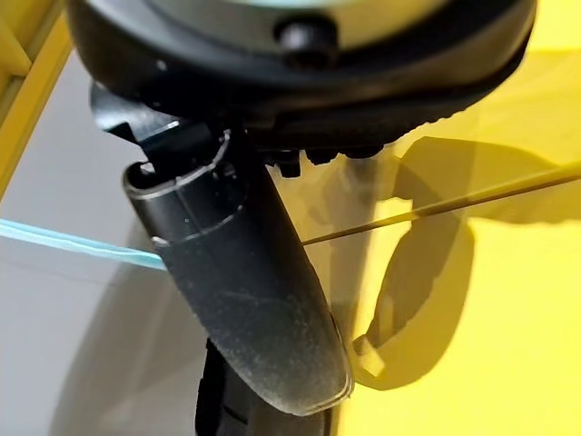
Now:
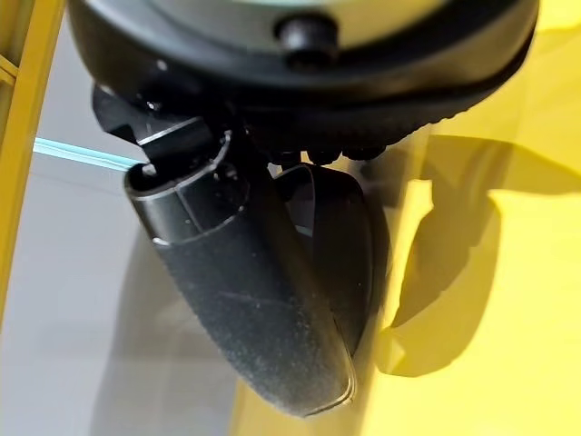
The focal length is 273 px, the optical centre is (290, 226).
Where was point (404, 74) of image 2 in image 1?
on the gripper
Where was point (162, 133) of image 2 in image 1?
moved
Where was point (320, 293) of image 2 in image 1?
on the gripper
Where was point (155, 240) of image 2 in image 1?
on the gripper
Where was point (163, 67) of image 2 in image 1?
on the gripper
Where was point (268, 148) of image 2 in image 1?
on the gripper
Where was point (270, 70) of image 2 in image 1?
on the gripper
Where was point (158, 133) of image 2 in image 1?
moved
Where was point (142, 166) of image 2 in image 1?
on the gripper
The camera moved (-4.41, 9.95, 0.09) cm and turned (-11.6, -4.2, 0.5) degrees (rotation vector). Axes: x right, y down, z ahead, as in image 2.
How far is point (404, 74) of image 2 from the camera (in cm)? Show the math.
Match in image 1: it moves with the camera, so can't triangulate
Depth: about 4.5 cm
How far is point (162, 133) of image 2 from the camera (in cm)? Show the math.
Match in image 1: it moved, so can't triangulate
Depth: about 5.5 cm
